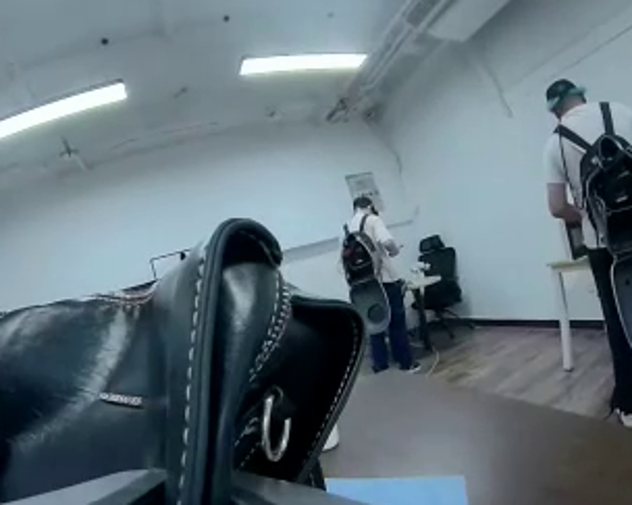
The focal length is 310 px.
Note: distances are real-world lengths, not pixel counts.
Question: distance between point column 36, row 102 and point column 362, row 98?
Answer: roughly 3.84 m

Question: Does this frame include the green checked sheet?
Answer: no

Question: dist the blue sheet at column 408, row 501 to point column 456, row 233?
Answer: roughly 4.16 m

